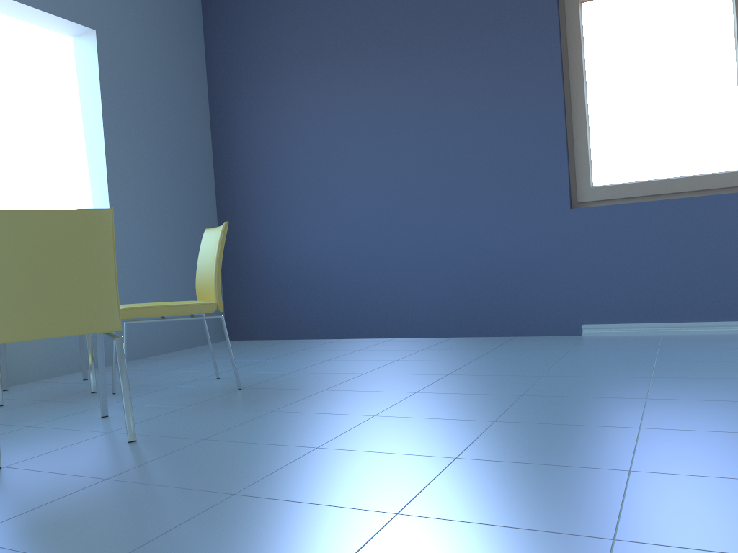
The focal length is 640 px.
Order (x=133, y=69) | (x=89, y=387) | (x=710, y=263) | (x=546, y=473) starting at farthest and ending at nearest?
(x=133, y=69)
(x=710, y=263)
(x=89, y=387)
(x=546, y=473)

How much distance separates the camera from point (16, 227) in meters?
1.74

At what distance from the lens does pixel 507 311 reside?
3.76m

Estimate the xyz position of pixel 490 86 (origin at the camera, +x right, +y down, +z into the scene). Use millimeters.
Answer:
(710, -1111, 3739)

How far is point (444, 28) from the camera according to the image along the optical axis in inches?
151

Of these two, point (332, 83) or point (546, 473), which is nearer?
point (546, 473)

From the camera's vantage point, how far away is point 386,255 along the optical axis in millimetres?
4082

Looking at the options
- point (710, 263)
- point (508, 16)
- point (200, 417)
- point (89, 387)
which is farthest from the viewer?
point (508, 16)

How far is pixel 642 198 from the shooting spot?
3467mm

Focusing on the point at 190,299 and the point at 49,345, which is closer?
the point at 49,345

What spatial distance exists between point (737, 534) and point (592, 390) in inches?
45.1

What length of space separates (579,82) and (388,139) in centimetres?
118

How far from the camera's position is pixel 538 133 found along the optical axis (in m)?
3.63

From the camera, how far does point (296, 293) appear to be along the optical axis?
440 centimetres

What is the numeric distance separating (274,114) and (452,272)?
168 cm

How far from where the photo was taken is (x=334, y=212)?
4.23 m

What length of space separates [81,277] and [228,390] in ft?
3.13

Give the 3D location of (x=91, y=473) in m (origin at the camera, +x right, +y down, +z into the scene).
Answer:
(-0.70, 0.50, 1.62)

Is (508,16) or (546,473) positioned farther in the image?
(508,16)

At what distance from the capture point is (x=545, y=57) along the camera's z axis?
359 cm

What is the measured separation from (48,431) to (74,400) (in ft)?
1.85

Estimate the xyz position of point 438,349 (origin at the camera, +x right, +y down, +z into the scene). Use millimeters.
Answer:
(373, 393, 3430)

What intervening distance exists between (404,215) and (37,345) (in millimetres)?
2198
